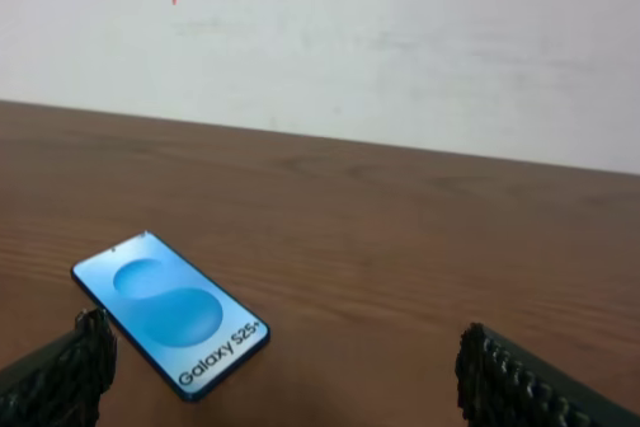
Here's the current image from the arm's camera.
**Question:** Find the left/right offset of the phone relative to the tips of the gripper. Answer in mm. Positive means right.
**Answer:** -68

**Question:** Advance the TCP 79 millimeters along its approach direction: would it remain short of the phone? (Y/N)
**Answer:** Y

